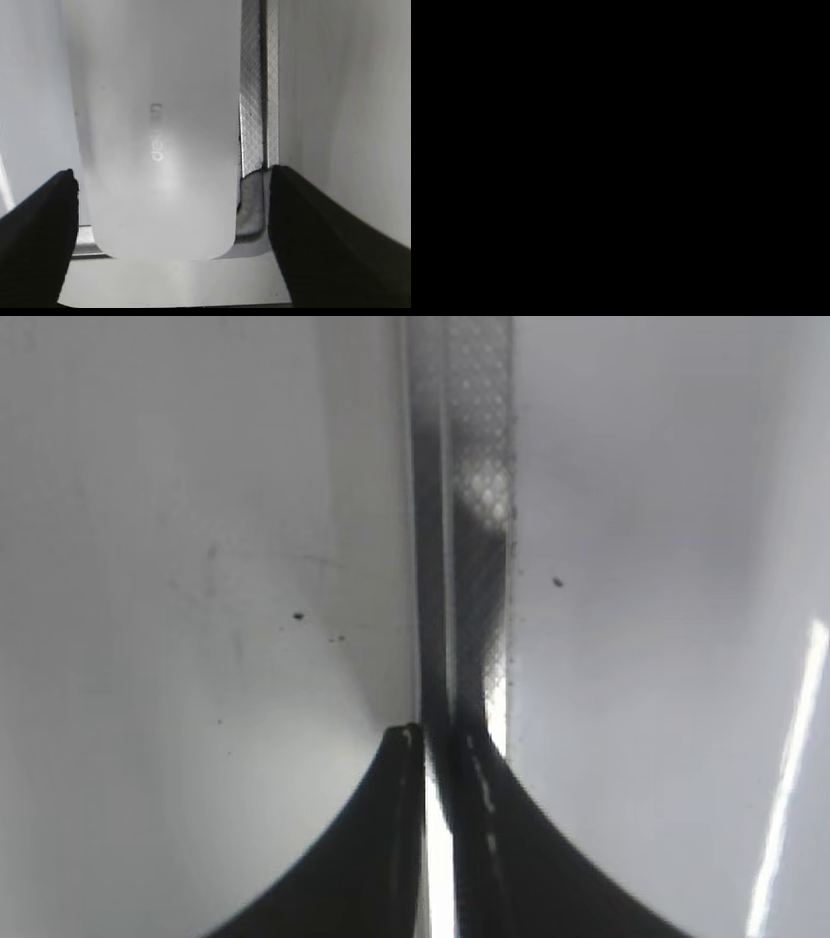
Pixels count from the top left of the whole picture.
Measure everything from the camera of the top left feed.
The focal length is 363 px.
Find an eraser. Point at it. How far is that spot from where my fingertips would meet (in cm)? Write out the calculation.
Where the fingertips would meet: pixel (171, 192), depth ≈ 12.1 cm
Eraser: pixel (151, 100), depth ≈ 13.5 cm
Ahead = object depth − fingertip depth = 13.5 − 12.1 = 1.4 cm
Right of the fingertips ≈ -0.8 cm
Down from the fingertips ≈ -3.1 cm
Distance = √(ahead² + right² + down²) = √(1.4² + (-0.8)² + (-3.1)²) = 3.5 cm
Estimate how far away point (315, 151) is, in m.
0.185
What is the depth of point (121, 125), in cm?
13.9
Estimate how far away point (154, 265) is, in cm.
21.5
